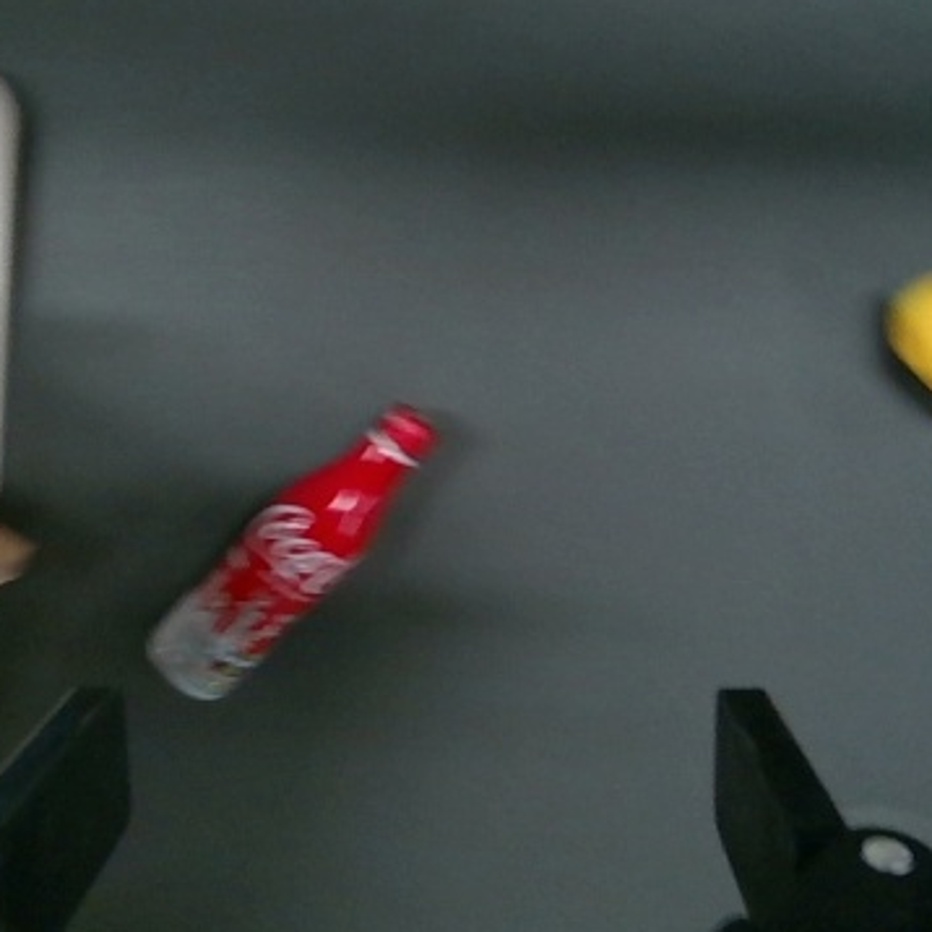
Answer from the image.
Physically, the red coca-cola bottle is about 199 millimeters in length.
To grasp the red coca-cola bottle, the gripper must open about 54 millimeters.
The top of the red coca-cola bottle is 35 millimeters above the table.
